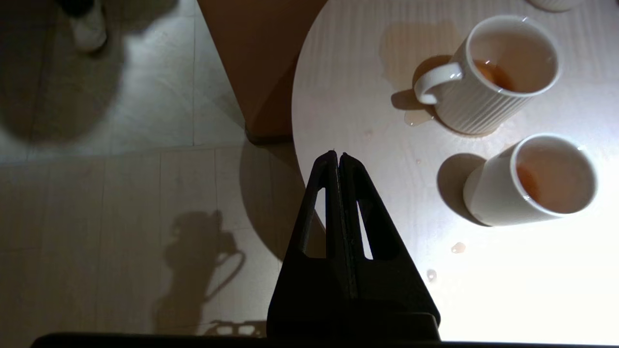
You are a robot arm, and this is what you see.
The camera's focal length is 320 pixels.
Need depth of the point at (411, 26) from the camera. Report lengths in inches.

Maybe 17.2 inches.

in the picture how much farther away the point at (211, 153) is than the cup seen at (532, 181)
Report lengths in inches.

Looks like 34.1 inches.

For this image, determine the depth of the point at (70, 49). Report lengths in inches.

It's roughly 50.6 inches from the lens.

